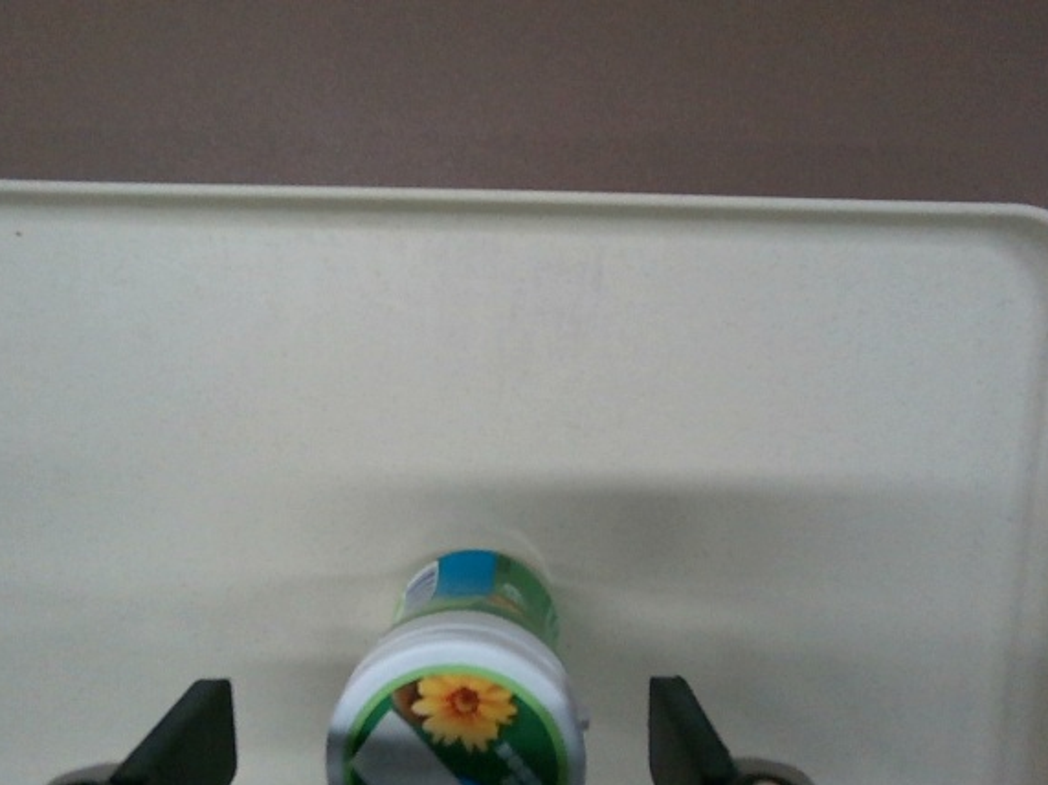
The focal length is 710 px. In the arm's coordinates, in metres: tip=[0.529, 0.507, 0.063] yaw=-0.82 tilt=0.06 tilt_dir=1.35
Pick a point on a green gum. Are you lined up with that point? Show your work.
Green gum: at (461, 745)
Where the gripper would land: (444, 683)
Offset right in the image ≈ 0.005 m
Offset up in the image ≈ -0.005 m
Image right, in the arm's axes = (cos(yaw), sin(yaw)) = (cos(-0.82), sin(-0.82)) = (0.682, -0.731)
Image up, in the arm's axes = (-sin(yaw), cos(yaw)) = (0.731, 0.682)
Move = offset right * image right + offset up * image up = 0.005 * (0.682, -0.731) + (-0.005) * (0.731, 0.682) = (0.000, -0.007) m
Goal = tip + move = (0.529, 0.507) + (0.000, -0.007) = (0.529, 0.500) m
Distance to move = sqrt(0.000^2 + (-0.007)^2) = 0.007 m
Lined up (within 0.02 m)? 0.007 < 0.02, so yes
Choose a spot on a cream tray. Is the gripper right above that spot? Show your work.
Cream tray: at (261, 367)
Where the gripper would land: (444, 683)
Offset right in the image ≈ -0.064 m
Offset up in the image ≈ 0.072 m
Image right, in the arm's axes = (cos(yaw), sin(yaw)) = (cos(-0.82), sin(-0.82)) = (0.682, -0.731)
Image up, in the arm's axes = (-sin(yaw), cos(yaw)) = (0.731, 0.682)
Move = offset right * image right + offset up * image up = -0.064 * (0.682, -0.731) + 0.072 * (0.731, 0.682) = (0.009, 0.096) m
Goal = tip + move = (0.529, 0.507) + (0.009, 0.096) = (0.538, 0.603) m
Distance to move = sqrt(0.009^2 + 0.096^2) = 0.096 m
Lined up (within 0.02 m)? 0.096 >= 0.02, so no
